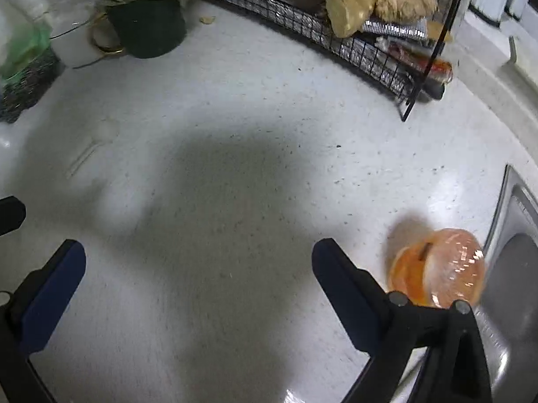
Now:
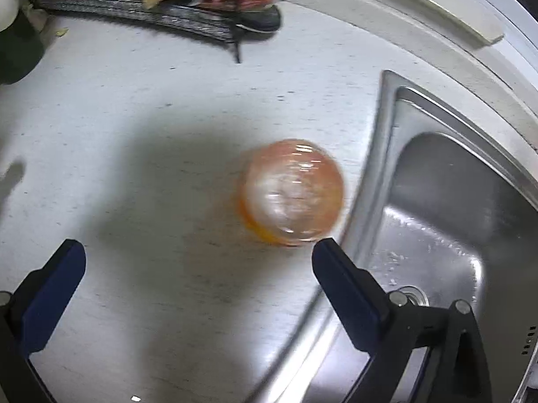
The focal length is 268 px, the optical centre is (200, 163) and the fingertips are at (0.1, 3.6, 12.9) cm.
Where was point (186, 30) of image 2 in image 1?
[361, 68]
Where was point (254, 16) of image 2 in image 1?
[431, 82]
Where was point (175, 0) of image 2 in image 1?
[360, 34]
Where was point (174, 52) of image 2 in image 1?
[342, 86]
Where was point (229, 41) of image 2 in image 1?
[400, 96]
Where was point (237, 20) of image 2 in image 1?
[421, 82]
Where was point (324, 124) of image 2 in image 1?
[462, 208]
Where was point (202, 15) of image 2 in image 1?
[382, 60]
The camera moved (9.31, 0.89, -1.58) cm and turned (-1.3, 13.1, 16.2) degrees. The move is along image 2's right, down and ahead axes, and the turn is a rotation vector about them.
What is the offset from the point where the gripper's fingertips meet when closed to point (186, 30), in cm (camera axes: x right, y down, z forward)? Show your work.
Match in image 1: (361, 68)
Lens distortion: too large to triangulate
Estimated depth ≈ 28.2 cm
Right of the camera ≈ -1.6 cm
Down from the camera ≈ -15.5 cm
From the fingertips = (right, down, depth) - fingertips = (-1.6, -15.5, 28.2) - (0.1, 3.6, 12.9) = (-1.7, -19.1, 15.3) cm
Between the fingers? no
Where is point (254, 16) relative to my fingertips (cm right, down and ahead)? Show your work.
Match in image 1: (431, 82)
Lens distortion: too large to triangulate
Estimated depth ≈ 25.9 cm
Right of the camera ≈ 6.0 cm
Down from the camera ≈ -16.2 cm
From the fingertips = (right, down, depth) - fingertips = (6.0, -16.2, 25.9) - (0.1, 3.6, 12.9) = (5.9, -19.8, 13.0) cm
Between the fingers? no
